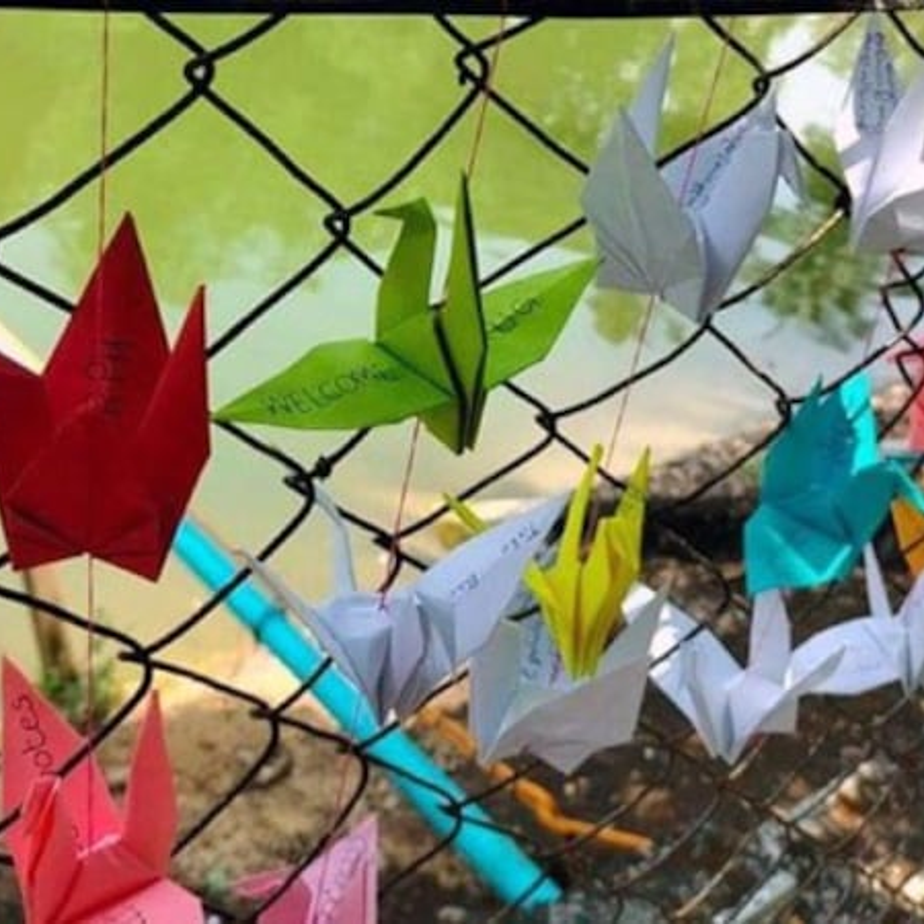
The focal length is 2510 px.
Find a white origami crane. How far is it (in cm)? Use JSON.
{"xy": [417, 612], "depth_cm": 91.2}
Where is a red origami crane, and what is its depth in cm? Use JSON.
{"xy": [95, 426], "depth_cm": 79.1}
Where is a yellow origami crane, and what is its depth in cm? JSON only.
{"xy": [594, 573], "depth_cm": 96.6}
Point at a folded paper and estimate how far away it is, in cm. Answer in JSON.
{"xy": [424, 343], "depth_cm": 87.2}
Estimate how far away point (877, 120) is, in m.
1.018
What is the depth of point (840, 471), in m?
1.066
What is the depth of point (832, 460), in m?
1.065
